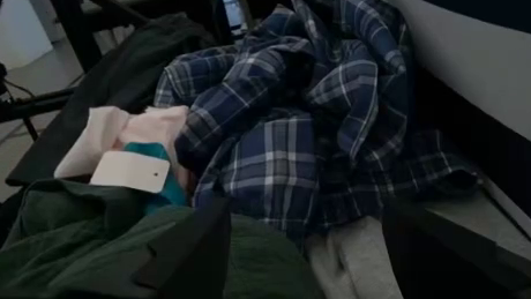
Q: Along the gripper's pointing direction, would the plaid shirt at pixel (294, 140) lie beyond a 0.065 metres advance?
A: yes
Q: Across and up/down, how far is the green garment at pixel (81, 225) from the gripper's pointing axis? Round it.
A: It's 0.12 metres to the left and 0.06 metres down in the gripper's frame.
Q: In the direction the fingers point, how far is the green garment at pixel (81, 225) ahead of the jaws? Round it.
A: 0.09 metres forward.
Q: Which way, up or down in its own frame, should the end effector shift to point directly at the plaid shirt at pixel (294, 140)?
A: In the gripper frame, pointing straight at the plaid shirt at pixel (294, 140) requires the gripper to move down.
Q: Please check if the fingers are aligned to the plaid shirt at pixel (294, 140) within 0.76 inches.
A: no
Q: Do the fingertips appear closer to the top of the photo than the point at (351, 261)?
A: Yes.
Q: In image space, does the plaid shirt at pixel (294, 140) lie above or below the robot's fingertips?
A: The plaid shirt at pixel (294, 140) appears above the robot's fingertips in the frame.
